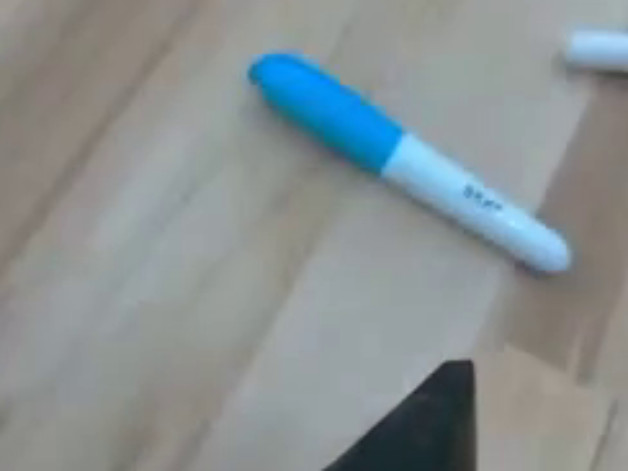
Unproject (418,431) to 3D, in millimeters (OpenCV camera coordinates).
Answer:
(10, 19, 82)

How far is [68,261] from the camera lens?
0.193 m

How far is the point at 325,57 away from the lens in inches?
8.45

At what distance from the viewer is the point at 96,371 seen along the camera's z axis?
0.186m

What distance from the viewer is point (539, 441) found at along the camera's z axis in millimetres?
190

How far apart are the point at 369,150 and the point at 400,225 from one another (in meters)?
0.020

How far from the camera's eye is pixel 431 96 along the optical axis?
21.4cm

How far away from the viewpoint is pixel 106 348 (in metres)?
0.188

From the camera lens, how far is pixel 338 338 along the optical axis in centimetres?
19.3

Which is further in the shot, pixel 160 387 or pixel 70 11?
pixel 70 11

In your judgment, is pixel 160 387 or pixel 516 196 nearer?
pixel 160 387

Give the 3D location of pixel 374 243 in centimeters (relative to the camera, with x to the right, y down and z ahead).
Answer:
(1.5, 0.2, 20.1)

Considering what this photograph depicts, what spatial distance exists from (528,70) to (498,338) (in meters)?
0.074

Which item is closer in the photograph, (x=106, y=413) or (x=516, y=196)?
(x=106, y=413)

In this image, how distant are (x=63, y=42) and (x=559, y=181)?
0.124 m

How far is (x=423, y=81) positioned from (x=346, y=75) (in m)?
0.020

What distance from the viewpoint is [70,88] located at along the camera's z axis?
205 millimetres

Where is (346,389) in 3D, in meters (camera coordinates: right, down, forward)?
(0.008, 0.034, 0.190)

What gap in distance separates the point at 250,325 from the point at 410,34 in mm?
86

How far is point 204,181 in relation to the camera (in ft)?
0.661

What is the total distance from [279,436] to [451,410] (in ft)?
0.340
